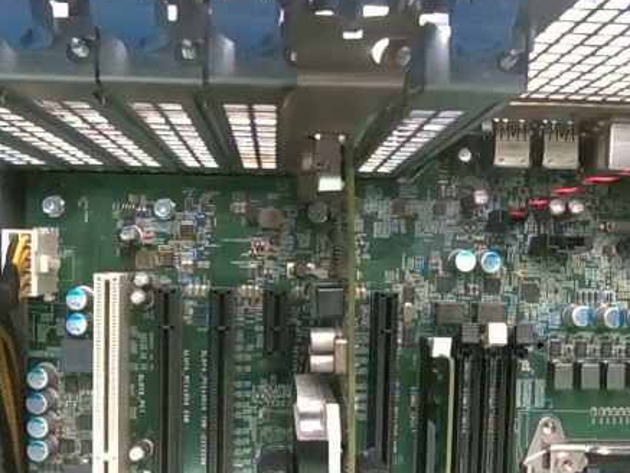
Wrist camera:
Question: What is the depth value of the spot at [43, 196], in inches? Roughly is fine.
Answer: The camera is 8 inches from the spot at [43, 196].

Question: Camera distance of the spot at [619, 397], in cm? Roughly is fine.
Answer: 22 centimetres.

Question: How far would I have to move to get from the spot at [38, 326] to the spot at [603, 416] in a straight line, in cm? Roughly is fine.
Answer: 22 centimetres

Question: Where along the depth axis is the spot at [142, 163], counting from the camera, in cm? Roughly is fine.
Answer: Around 20 centimetres.

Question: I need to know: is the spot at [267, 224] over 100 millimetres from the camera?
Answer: Yes.

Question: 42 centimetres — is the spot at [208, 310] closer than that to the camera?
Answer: Yes.

